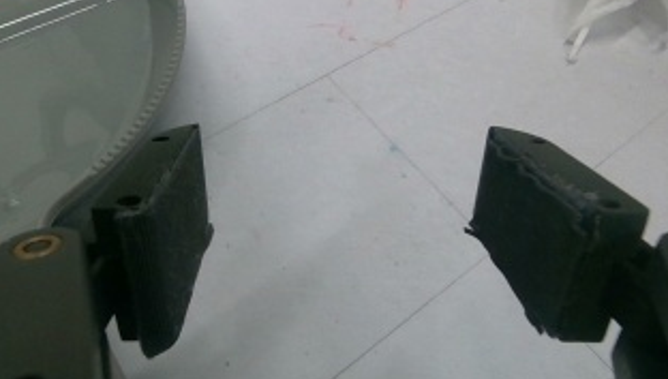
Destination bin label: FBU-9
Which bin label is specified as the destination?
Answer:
The specified destination bin label is FBU-9.
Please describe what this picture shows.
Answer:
Two dark gripper fingers are held open above a pale surface marked with thin lines, with part of a grey object with a curved rim at the upper left and a white item at the upper right.
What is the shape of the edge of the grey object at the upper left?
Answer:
Curved, with a ridged rim
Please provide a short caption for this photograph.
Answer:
Open black gripper above a pale surface
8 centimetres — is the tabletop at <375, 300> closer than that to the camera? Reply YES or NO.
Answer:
NO
